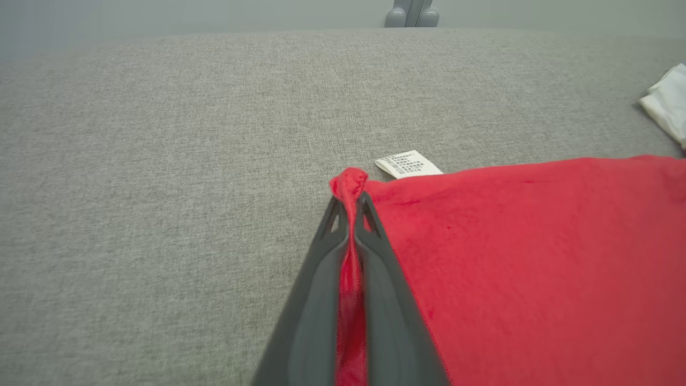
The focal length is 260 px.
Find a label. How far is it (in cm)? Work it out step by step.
Location: (403, 165)
Opposite edges: (378, 167), (430, 161)
Size in pixels = sqrt((430 - 378)^2 + (167 - 161)^2) = 52 px
Physical size: about 2.9 cm
Distance from the camera = focal length * physical size / size in pixels = 260 * 2.9 / 52 = 14.5 cm
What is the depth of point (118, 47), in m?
0.193
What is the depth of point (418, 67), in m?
0.191
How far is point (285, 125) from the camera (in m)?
0.153
